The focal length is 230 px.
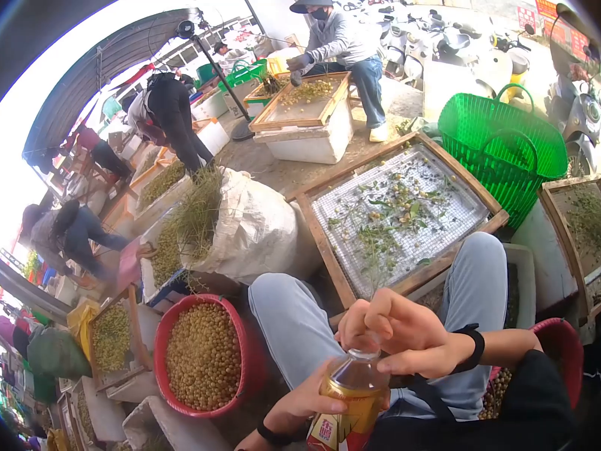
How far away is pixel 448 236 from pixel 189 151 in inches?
59.68

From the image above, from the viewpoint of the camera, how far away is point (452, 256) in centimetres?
48.1

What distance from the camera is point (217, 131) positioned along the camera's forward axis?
2027 mm

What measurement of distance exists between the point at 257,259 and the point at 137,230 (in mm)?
1389

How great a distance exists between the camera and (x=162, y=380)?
2.173ft

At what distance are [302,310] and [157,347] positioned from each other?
80.7cm

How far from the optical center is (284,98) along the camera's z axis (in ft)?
4.429

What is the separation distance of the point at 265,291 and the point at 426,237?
0.451m

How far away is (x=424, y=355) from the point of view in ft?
0.436

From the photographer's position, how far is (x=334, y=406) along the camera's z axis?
6.06 inches

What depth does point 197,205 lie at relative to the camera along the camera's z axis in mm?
565

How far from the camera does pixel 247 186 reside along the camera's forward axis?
642mm

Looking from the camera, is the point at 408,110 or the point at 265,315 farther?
the point at 408,110

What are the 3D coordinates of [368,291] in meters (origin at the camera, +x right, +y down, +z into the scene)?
(0.167, 0.164, 0.537)

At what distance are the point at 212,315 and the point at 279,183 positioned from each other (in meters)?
0.998

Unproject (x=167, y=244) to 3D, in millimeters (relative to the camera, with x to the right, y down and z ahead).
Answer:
(-724, 103, 1103)

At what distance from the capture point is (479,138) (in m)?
0.968

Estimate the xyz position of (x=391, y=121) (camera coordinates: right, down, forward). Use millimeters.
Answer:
(667, -753, 1471)

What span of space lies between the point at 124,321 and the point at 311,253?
103.4 cm
